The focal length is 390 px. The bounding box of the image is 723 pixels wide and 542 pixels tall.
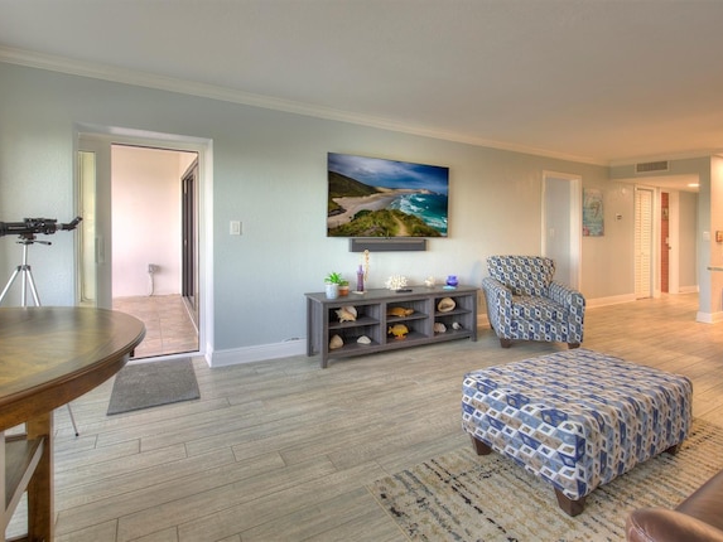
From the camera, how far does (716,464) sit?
6.10 feet

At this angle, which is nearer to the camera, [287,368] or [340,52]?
[340,52]

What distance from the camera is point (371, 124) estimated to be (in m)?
4.02

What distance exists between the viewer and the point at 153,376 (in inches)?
123

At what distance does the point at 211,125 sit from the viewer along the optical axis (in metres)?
3.29

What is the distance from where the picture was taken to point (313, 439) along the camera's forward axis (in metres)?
2.16

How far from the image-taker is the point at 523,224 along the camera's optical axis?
5.22 meters

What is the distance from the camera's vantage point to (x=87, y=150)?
135 inches

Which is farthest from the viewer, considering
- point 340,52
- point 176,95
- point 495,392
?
point 176,95

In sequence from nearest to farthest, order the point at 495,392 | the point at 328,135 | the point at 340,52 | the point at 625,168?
the point at 495,392, the point at 340,52, the point at 328,135, the point at 625,168

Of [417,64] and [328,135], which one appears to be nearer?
[417,64]

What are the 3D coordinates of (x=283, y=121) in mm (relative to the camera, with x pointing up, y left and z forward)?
(1370, 713, 3574)

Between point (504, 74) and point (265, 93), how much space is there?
6.46 ft

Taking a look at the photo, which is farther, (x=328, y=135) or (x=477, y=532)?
(x=328, y=135)

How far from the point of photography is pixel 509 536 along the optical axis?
1.44 metres

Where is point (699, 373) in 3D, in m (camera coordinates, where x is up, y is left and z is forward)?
(-0.84, -2.77, 3.11)

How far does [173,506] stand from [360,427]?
1.01m

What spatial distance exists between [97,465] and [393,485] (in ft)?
4.74

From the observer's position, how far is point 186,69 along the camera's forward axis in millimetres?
2932

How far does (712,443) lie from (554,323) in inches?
67.8

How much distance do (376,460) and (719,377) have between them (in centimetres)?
298

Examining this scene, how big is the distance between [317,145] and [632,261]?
580cm

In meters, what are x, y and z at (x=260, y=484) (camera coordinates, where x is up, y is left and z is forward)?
(-0.97, 0.46, 1.77)
